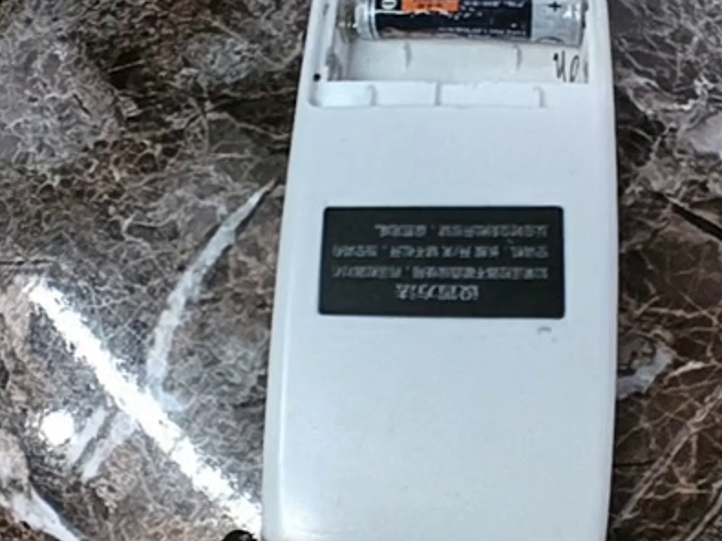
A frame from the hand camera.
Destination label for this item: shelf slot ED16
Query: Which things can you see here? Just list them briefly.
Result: white remote control, battery, black label, marbled surface
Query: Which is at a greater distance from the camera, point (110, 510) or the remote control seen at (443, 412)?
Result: point (110, 510)
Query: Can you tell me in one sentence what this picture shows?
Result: The back of a white remote control with its battery compartment open lies on a shiny brown marble-patterned surface.
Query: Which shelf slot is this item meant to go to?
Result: Slot ED16
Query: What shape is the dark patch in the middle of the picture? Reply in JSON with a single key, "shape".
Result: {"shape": "rectangle"}
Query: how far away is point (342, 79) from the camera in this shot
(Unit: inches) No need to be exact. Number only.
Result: 4
